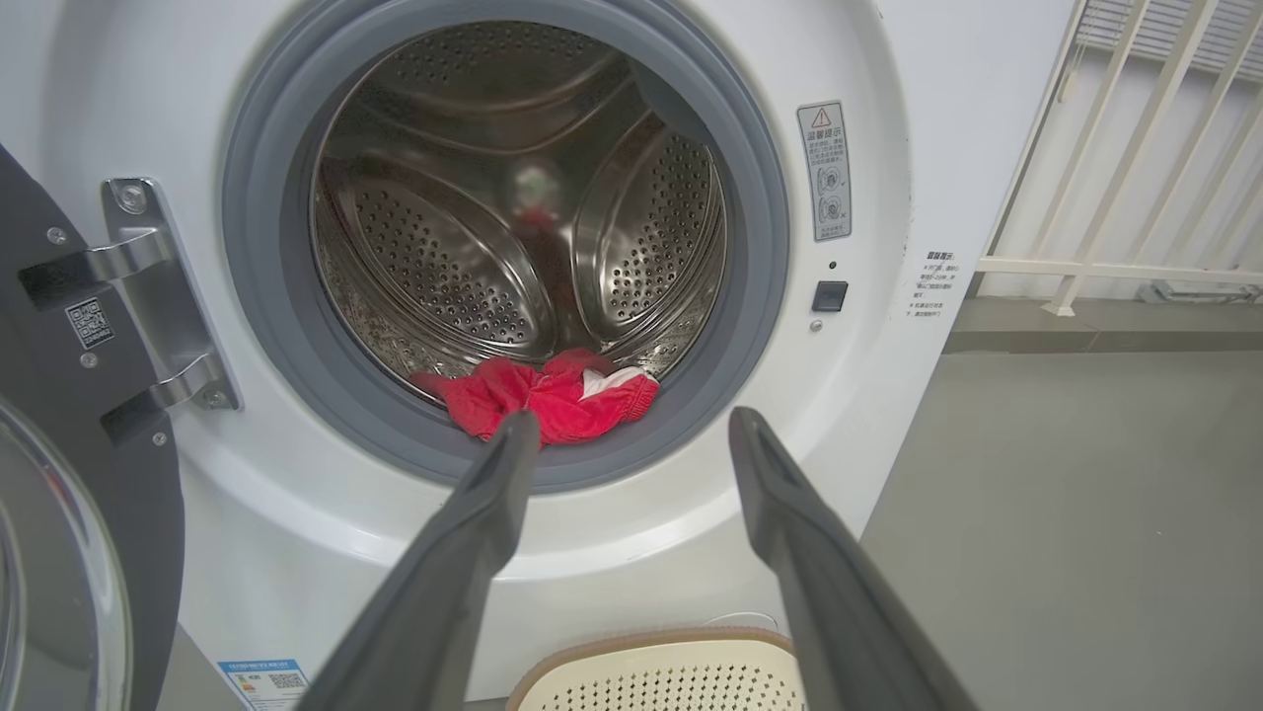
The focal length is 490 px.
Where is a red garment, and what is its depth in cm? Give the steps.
Location: (506, 388)
Edge pixels: (449, 410), (659, 386)
Apparent size = √((659 - 449)² + (410 - 386)²) = 211 px
True size ≈ 17.0 cm
Distance from the camera = focal length · true size / apparent size = 490 · 17.0 / 211 = 39.5 cm
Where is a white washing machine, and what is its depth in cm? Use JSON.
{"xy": [375, 186], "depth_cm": 56.8}
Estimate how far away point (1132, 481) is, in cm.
82.7
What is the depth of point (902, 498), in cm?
78.1
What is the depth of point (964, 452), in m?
0.888
